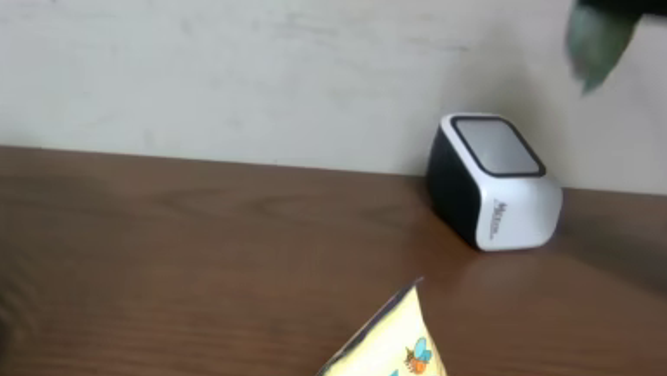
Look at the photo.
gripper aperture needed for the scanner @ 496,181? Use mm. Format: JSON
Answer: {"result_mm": 118}
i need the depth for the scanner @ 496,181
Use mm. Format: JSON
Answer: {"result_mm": 477}
